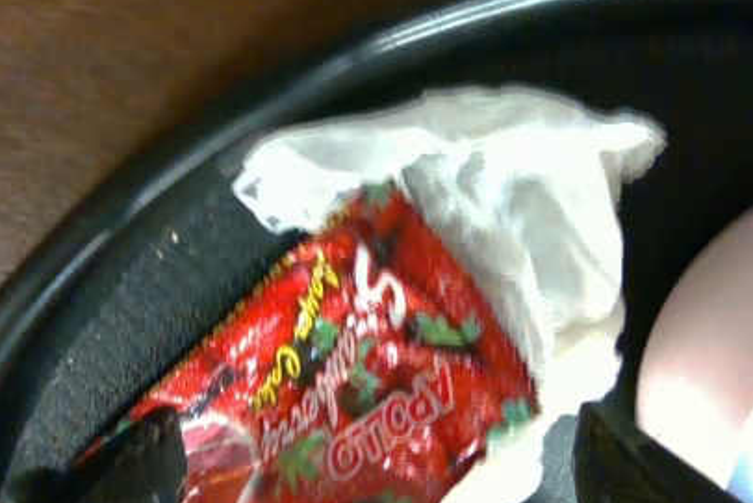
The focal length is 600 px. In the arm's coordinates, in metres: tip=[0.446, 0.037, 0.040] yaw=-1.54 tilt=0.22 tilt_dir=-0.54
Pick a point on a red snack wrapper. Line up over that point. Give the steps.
Red snack wrapper: pixel (347, 390)
Where the gripper would land: (364, 359)
Error right in the image ≈ -0.003 m
Error up in the image ≈ -0.007 m
Image right, in the arm's axes = (cos(yaw), sin(yaw)) = (cos(-1.54), sin(-1.54)) = (0.031, -1.000)
Image up, in the arm's axes = (-sin(yaw), cos(yaw)) = (1.000, 0.031)
Move = error right × image right + error up × image up = -0.003 × (0.031, -1.000) + (-0.007) × (1.000, 0.031) = (-0.007, 0.003) m
Goal = tip + move = (0.446, 0.037) + (-0.007, 0.003) = (0.439, 0.040) m
Distance to move = √((-0.007)² + 0.003²) = 0.008 m
Lined up before moving (within 0.02 m)? 0.008 < 0.02, so yes
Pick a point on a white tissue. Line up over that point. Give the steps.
White tissue: pixel (507, 162)
Where the gripper would land: (364, 359)
Error right in the image ≈ 0.027 m
Error up in the image ≈ 0.039 m
Image right, in the arm's axes = (cos(yaw), sin(yaw)) = (cos(-1.54), sin(-1.54)) = (0.031, -1.000)
Image up, in the arm's axes = (-sin(yaw), cos(yaw)) = (1.000, 0.031)
Move = error right × image right + error up × image up = 0.027 × (0.031, -1.000) + 0.039 × (1.000, 0.031) = (0.040, -0.026) m
Goal = tip + move = (0.446, 0.037) + (0.040, -0.026) = (0.486, 0.011) m
Distance to move = √(0.040² + (-0.026)²) = 0.048 m
Lined up before moving (within 0.02 m)? 0.048 ≥ 0.02, so no
